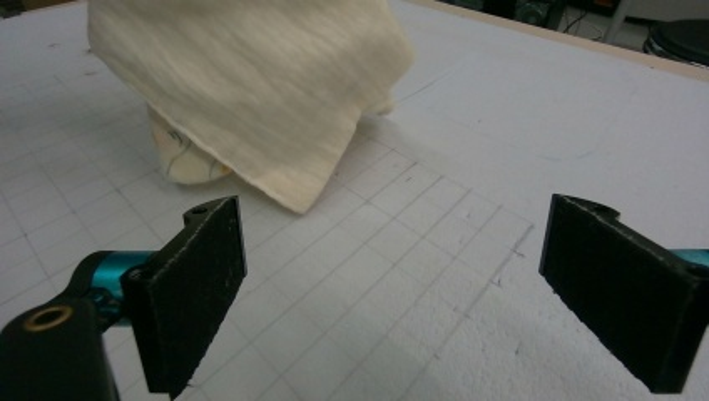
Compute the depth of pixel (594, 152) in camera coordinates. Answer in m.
Around 0.240m.
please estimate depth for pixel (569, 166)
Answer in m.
Around 0.230m.
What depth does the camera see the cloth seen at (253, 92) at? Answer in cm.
Around 18.3cm.
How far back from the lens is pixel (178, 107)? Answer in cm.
Around 18.4cm.
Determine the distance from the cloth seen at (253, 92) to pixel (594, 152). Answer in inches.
Around 8.6in.
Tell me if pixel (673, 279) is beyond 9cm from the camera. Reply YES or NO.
NO.
